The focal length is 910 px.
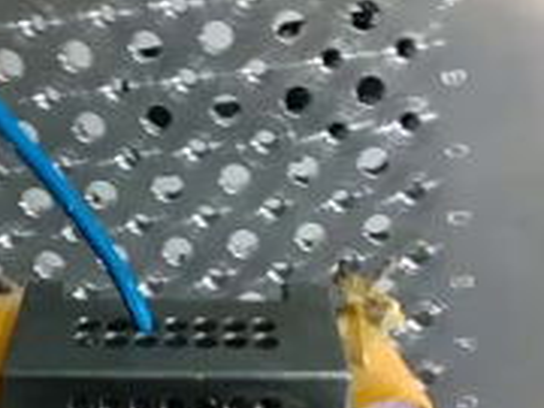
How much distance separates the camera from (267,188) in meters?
0.29

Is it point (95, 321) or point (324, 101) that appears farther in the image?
point (324, 101)

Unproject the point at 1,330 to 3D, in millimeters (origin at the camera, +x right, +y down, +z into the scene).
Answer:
(-35, 16, 115)

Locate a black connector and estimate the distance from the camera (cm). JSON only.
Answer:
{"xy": [161, 370], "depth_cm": 10.4}

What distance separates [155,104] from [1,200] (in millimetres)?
60

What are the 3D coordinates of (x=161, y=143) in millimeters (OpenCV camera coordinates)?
(-35, -19, 287)

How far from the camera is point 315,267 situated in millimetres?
299

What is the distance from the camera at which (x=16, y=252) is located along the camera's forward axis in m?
0.29

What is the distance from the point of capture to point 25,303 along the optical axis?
11.7cm

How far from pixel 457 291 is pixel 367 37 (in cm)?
8.7

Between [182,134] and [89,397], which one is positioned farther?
[182,134]

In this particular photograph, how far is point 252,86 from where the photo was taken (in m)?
0.28

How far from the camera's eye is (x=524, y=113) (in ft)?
0.94

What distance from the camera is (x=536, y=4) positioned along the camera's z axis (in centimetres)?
28.0

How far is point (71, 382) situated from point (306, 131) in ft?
0.63

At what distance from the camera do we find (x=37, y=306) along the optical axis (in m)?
0.12
